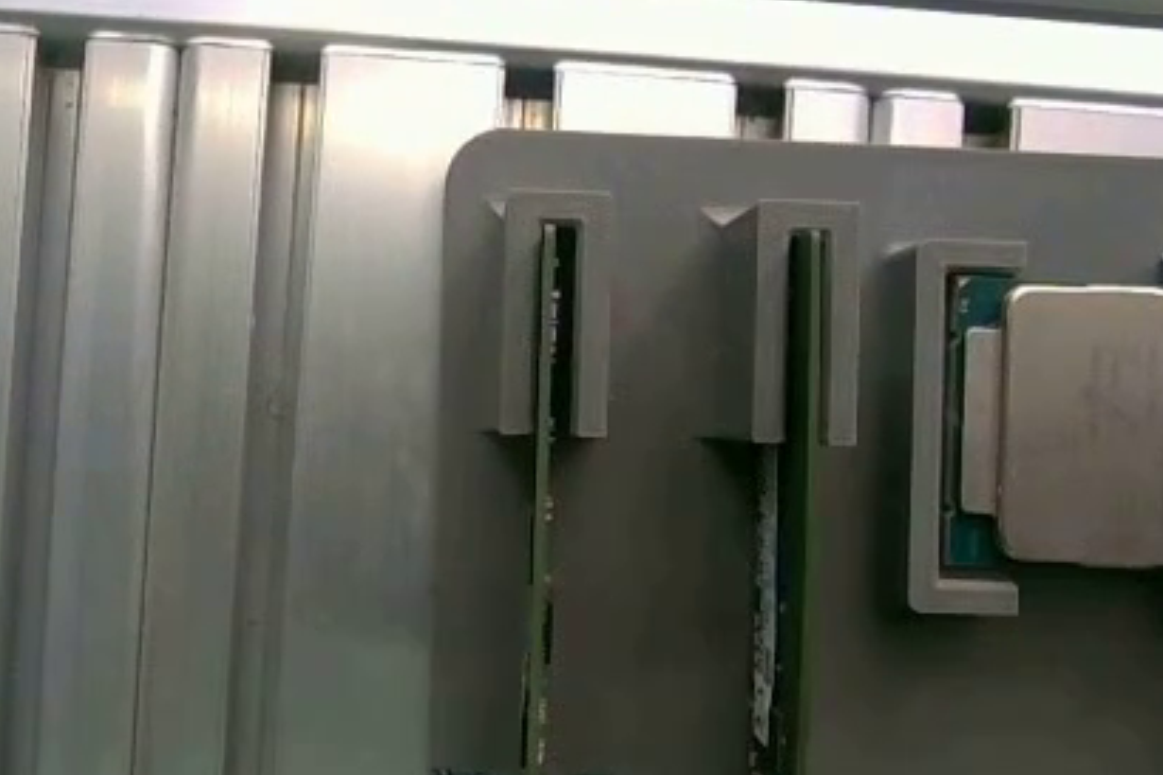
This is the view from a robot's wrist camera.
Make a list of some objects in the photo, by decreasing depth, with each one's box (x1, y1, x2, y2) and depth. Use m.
- gray plastic holder: [908, 238, 1027, 616], 0.172 m
- gray plastic holder: [706, 199, 859, 446], 0.162 m
- gray plastic holder: [491, 190, 613, 437], 0.162 m

